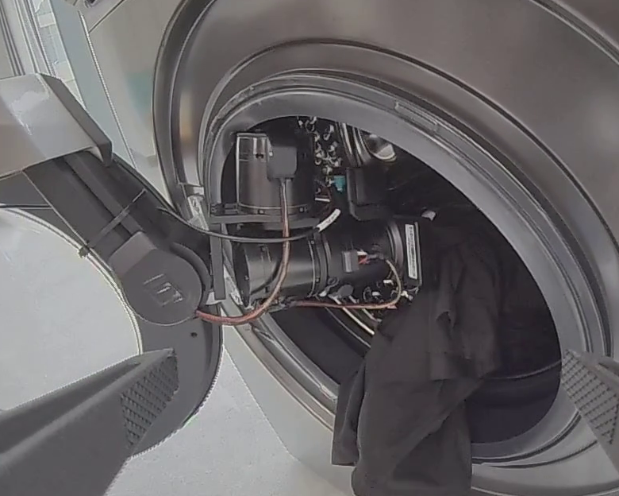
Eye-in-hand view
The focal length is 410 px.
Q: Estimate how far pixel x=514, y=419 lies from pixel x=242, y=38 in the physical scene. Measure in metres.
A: Around 0.320 m
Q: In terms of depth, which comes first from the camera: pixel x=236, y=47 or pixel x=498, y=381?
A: Pixel x=236, y=47
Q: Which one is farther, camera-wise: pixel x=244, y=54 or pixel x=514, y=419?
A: Pixel x=514, y=419
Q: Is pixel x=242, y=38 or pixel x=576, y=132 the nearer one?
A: Pixel x=576, y=132
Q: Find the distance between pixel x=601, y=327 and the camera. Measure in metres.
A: Around 0.163 m
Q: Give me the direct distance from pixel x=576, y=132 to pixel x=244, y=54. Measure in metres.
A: Around 0.181 m
